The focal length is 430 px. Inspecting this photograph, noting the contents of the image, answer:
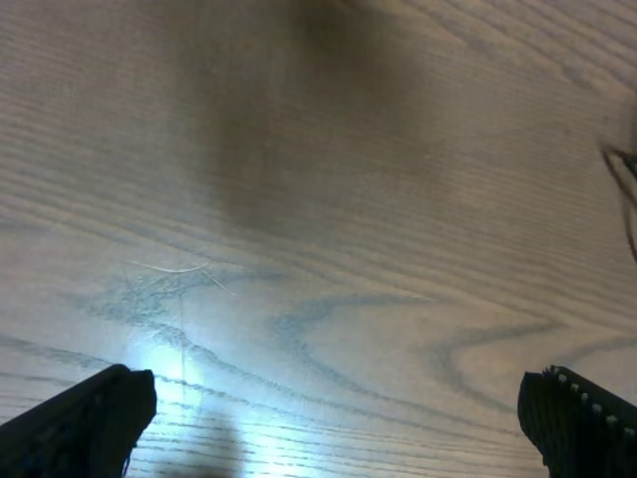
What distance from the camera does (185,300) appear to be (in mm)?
273

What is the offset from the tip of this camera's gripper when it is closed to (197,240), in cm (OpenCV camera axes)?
(-7.9, -3.3, 17.8)

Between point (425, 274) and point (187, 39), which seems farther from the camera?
point (425, 274)

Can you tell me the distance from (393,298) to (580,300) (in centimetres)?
15.5

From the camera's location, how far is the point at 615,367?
0.331 meters

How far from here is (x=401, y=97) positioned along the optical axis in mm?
294

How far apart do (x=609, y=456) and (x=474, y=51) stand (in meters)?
0.293

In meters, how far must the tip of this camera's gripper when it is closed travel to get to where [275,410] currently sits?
0.209

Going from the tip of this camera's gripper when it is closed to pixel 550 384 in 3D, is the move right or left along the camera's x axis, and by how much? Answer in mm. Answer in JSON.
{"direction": "right", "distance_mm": 48}

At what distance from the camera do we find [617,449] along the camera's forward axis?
7.0 centimetres

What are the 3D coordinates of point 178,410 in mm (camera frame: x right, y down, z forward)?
(-88, 108, 275)

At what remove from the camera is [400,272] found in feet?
0.975

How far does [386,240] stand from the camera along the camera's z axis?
295mm

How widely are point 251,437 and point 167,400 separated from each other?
0.059m

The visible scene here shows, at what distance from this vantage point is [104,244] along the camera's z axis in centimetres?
26.4

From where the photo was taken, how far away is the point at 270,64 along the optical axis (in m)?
0.278

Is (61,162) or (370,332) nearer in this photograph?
(61,162)

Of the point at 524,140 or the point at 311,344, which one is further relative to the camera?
the point at 524,140

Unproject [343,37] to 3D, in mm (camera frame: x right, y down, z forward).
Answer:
(17, -134, 285)

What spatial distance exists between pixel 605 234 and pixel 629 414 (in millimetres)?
313

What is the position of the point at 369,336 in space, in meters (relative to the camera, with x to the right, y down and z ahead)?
(0.035, 0.067, 0.295)

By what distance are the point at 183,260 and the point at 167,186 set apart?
0.153 feet

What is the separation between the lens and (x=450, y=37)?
0.979ft

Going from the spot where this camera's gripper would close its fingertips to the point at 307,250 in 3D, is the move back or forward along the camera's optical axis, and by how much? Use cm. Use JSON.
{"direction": "forward", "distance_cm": 19.1}

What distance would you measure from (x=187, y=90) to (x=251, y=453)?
0.235m
